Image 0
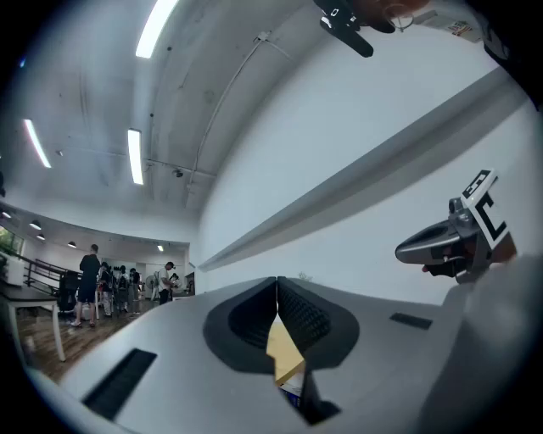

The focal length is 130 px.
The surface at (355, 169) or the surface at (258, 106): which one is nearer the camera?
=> surface at (355, 169)
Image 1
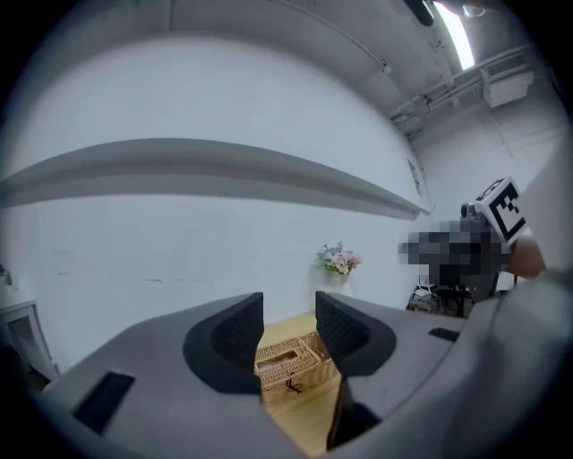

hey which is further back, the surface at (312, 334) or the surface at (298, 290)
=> surface at (298, 290)
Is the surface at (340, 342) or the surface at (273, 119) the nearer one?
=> surface at (340, 342)
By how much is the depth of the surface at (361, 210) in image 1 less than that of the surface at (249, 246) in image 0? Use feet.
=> 1.0
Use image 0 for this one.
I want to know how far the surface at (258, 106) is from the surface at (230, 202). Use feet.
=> 4.5
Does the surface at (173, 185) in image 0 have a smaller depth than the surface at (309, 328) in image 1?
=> No
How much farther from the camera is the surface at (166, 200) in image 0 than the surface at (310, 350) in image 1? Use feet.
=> 8.5
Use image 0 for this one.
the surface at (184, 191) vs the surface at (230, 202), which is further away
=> surface at (184, 191)
